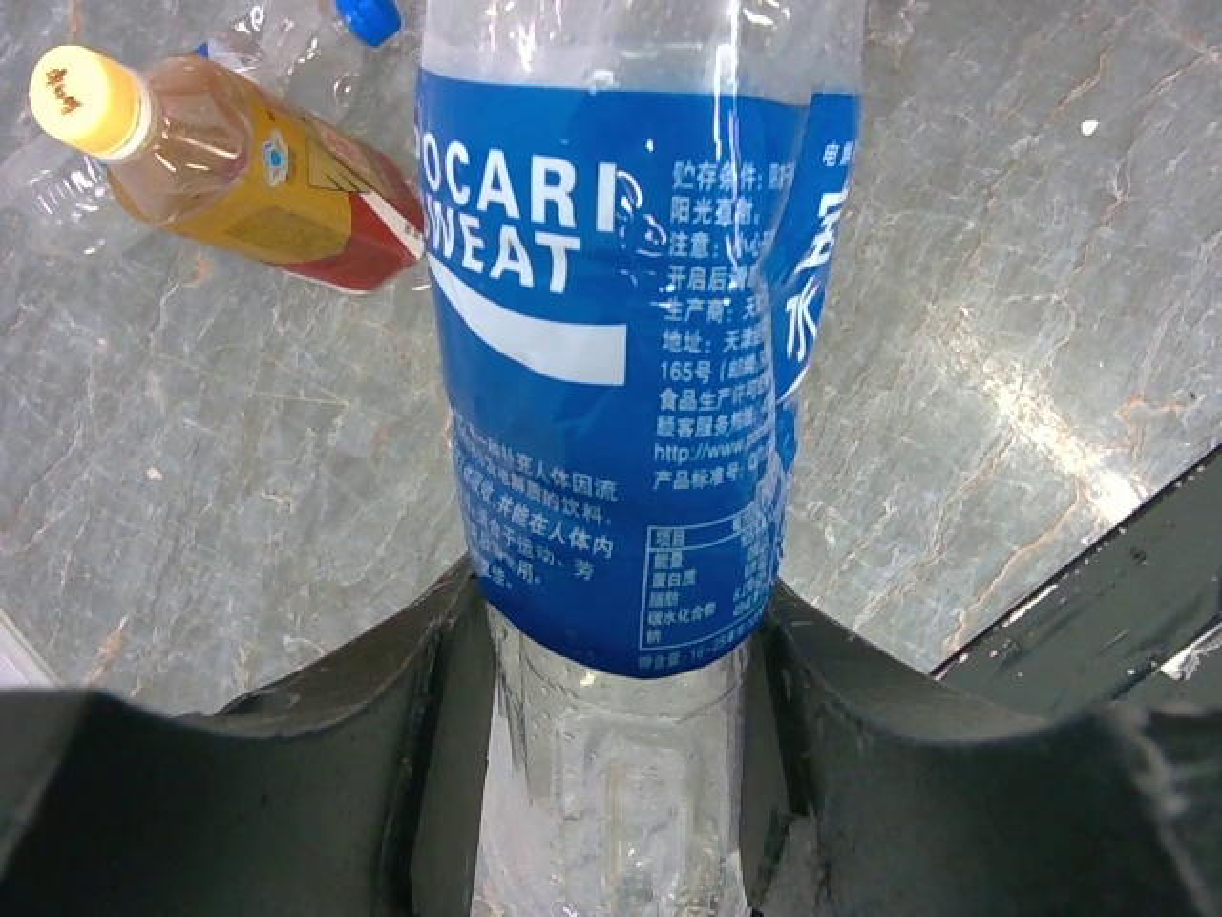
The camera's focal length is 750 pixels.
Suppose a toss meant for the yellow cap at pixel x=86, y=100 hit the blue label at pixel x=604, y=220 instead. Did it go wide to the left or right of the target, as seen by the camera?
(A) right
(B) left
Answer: A
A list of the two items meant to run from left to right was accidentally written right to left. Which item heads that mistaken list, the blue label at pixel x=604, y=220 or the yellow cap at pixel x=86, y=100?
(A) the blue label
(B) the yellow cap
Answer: A
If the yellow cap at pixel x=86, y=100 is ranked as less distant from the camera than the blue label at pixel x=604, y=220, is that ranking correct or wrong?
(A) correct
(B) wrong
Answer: B
